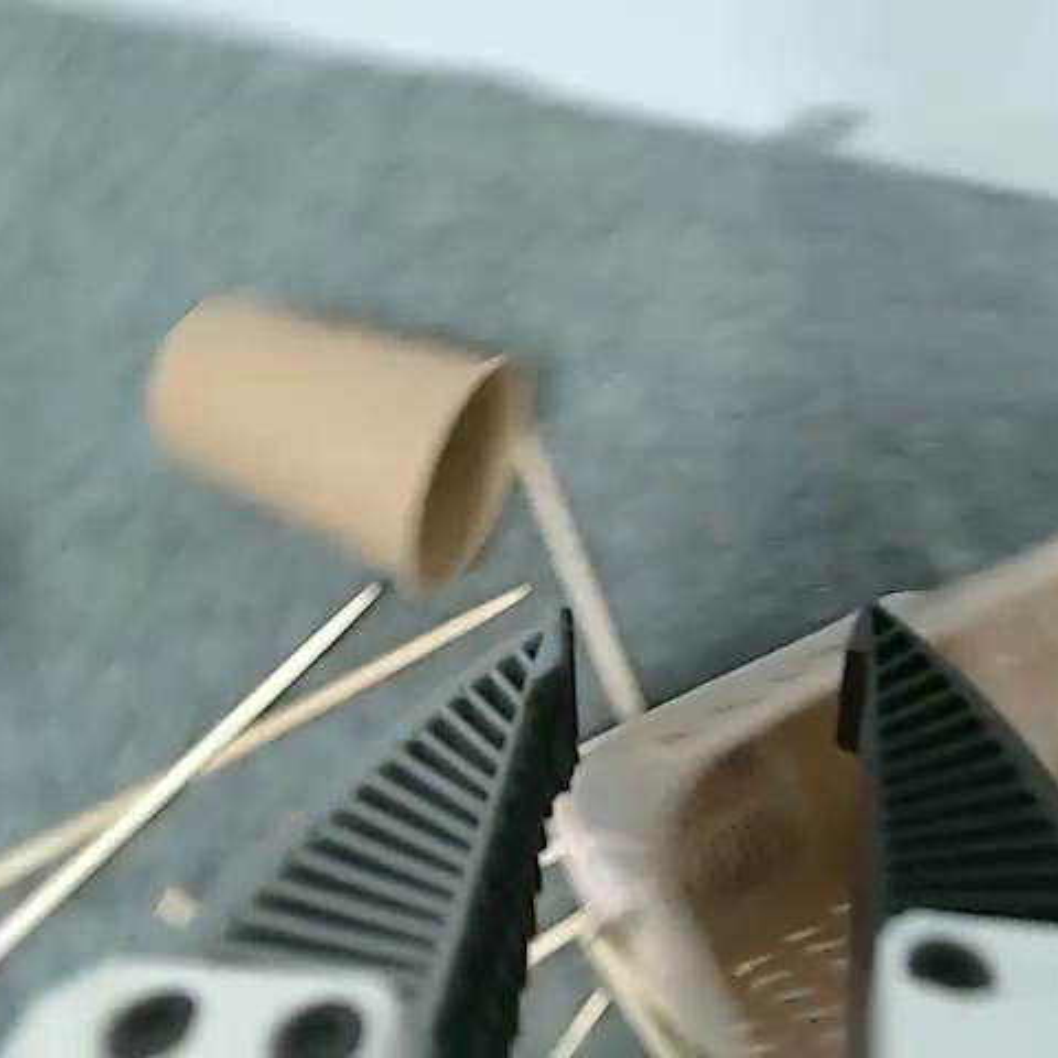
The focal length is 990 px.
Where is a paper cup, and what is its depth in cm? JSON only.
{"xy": [338, 430], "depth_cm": 26.8}
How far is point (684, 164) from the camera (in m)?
0.367
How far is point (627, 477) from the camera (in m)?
0.331
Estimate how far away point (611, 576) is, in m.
0.321
